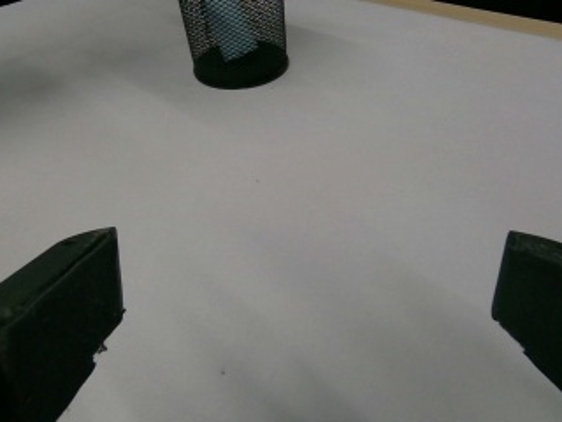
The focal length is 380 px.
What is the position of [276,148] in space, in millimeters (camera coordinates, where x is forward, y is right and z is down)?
(249, -3, -41)

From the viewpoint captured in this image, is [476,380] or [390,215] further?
[390,215]

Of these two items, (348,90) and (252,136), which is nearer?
(252,136)

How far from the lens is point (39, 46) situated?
40.7 cm

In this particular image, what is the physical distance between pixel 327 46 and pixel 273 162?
166 mm

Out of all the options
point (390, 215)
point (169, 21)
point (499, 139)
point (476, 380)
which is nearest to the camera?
point (476, 380)

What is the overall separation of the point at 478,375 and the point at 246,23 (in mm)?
261

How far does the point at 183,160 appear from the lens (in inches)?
9.75

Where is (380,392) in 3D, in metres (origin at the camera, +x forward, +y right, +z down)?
(0.142, 0.037, 0.067)

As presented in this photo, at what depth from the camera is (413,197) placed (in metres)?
0.21

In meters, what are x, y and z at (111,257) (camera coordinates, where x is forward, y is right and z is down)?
(0.083, -0.037, 0.010)

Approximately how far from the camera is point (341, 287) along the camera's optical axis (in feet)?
0.57

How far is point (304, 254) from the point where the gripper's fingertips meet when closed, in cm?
7.8

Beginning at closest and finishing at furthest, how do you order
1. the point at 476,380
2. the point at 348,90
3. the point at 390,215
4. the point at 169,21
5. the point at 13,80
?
the point at 476,380, the point at 390,215, the point at 348,90, the point at 13,80, the point at 169,21

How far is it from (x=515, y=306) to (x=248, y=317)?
0.357ft

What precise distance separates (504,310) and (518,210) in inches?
5.08

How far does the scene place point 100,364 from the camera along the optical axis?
15.8cm

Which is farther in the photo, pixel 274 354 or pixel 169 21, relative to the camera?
pixel 169 21

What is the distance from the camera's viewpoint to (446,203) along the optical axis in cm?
20.2

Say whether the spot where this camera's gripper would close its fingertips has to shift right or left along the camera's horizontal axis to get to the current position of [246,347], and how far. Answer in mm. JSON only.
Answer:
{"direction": "left", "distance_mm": 19}

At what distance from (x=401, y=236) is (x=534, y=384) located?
0.08m

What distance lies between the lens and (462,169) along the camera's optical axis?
0.22 meters

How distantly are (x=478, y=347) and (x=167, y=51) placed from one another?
13.88 inches

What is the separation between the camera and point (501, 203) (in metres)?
0.20

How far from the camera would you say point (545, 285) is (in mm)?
77

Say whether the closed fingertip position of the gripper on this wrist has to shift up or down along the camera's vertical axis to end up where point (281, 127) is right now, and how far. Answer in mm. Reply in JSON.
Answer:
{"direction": "up", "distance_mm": 64}

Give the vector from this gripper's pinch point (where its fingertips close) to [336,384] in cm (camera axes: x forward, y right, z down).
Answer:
(3.3, 1.6, 5.9)
